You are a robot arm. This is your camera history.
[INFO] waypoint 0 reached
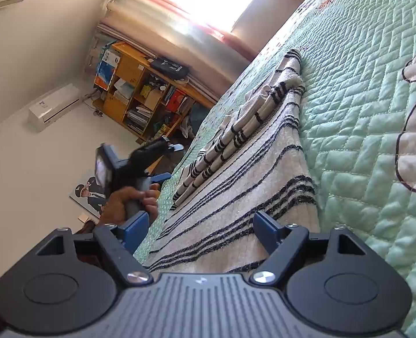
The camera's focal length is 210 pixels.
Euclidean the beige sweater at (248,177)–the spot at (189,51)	7.8 ft
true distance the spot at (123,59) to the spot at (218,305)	8.8 ft
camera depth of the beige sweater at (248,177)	0.7 ft
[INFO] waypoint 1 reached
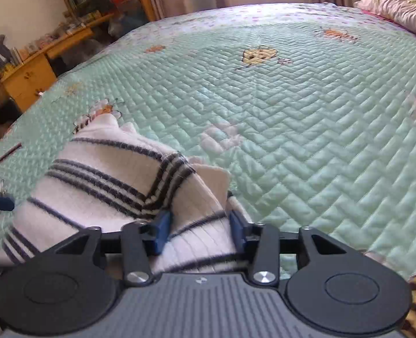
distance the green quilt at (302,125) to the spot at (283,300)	0.7 ft
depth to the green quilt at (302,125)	0.7 ft
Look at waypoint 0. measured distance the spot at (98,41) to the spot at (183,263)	10.5 ft
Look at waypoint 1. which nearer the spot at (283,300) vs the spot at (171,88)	the spot at (283,300)
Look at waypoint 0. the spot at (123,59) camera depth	7.1 ft
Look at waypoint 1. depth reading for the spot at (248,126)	0.8 ft
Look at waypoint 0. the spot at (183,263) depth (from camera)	0.8 ft
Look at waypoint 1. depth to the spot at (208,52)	1.7 ft
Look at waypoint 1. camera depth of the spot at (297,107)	0.8 ft
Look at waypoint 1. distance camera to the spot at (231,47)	1.7 ft
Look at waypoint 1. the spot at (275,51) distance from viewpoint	1.4 ft
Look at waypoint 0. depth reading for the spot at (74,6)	5.1 ft
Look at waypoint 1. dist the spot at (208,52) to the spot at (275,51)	0.6 ft
